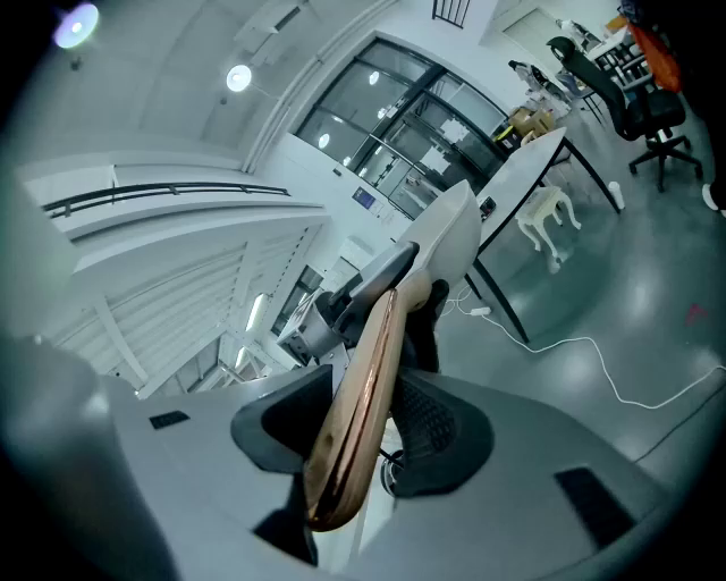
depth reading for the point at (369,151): 2.97m.
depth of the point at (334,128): 2.90m.
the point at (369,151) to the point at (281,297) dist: 4.19m.
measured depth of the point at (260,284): 3.21m.
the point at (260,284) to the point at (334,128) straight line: 3.66m.
